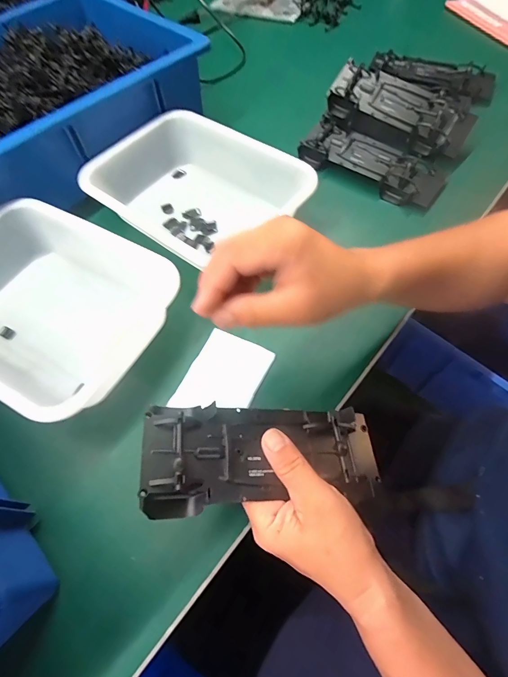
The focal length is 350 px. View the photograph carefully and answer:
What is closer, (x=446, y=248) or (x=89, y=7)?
(x=446, y=248)

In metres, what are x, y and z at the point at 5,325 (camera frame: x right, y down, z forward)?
(-0.279, -0.014, 0.393)

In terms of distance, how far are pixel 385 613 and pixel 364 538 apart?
4.2cm

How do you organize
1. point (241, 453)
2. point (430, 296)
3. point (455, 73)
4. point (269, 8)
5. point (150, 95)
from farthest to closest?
point (269, 8) > point (455, 73) > point (150, 95) > point (430, 296) > point (241, 453)

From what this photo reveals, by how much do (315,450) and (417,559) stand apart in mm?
225

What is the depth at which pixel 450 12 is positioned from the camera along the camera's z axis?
0.715 meters

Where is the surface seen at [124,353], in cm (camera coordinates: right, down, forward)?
(-13.4, 1.5, 36.1)

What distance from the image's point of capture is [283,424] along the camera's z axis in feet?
0.937

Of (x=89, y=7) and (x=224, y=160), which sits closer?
(x=224, y=160)

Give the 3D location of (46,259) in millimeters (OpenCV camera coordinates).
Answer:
(-256, -97, 432)

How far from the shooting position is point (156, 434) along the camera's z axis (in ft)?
0.806

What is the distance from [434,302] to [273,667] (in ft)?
1.509

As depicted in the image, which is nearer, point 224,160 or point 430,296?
point 430,296

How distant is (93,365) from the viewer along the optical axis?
1.194 ft

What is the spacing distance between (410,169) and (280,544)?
451 mm

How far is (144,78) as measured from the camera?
17.01 inches

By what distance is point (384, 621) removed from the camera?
0.217 meters

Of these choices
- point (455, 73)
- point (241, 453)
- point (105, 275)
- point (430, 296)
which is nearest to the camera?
point (241, 453)

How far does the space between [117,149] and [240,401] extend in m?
0.365

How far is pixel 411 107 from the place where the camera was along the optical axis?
47.7 centimetres

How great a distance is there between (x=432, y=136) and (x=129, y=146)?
40.2cm

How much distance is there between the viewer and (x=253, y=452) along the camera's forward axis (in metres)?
0.264

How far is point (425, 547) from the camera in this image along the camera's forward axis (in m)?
0.383
